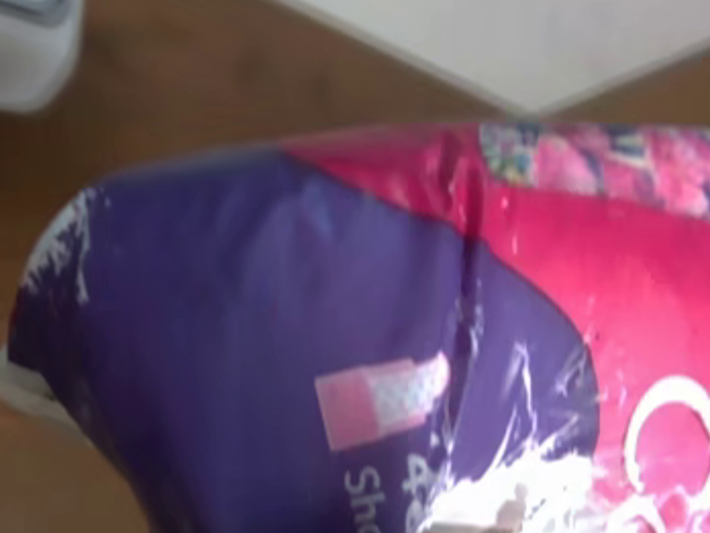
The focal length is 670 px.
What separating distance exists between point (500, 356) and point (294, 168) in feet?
0.132

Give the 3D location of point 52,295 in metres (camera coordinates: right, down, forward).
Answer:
(-0.040, 0.004, 0.084)

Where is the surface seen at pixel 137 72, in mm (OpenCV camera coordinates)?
(-150, -133, 447)

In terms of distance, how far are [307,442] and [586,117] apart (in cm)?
93.0

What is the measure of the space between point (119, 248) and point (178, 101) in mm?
415

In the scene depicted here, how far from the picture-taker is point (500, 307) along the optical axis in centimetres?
9.9

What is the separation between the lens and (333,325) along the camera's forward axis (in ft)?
0.271

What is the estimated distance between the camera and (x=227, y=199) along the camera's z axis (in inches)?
3.56

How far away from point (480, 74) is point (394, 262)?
760mm

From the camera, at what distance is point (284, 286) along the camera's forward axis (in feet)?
0.272

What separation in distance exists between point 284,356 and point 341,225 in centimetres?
2.1

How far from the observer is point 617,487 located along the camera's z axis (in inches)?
4.20

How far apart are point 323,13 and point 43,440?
451 mm

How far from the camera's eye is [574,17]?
0.721 meters

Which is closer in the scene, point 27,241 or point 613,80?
point 27,241

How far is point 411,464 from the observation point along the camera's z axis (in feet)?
0.254

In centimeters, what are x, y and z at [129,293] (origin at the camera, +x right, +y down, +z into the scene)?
(-2.8, 0.3, 8.1)

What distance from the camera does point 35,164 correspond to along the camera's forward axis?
14.71 inches

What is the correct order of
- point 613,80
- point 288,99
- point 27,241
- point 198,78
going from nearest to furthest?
1. point 27,241
2. point 198,78
3. point 288,99
4. point 613,80

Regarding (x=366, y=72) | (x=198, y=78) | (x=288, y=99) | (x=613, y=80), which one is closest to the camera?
(x=198, y=78)

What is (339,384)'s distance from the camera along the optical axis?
0.079m

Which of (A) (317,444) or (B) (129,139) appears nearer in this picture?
(A) (317,444)

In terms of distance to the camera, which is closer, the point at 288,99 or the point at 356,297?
the point at 356,297
